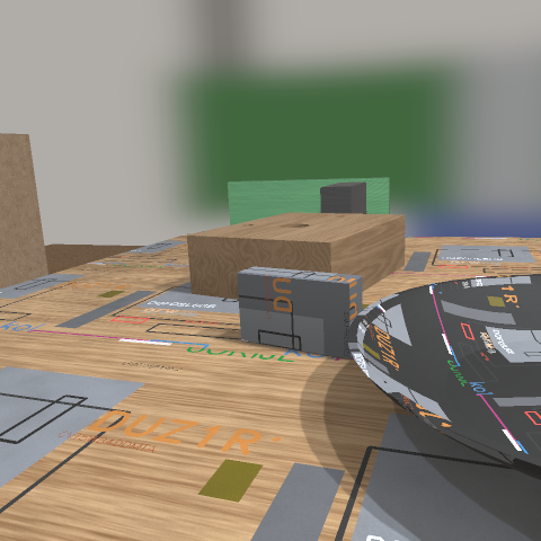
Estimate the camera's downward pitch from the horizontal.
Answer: 12 degrees.
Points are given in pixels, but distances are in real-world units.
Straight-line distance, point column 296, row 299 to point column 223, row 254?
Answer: 141 millimetres.
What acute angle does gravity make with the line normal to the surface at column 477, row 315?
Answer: 32 degrees.
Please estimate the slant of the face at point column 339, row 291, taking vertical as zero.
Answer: 0 degrees.
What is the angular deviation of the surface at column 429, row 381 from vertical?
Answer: 62 degrees.
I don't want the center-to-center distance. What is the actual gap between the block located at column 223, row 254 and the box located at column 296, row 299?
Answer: 64 millimetres.
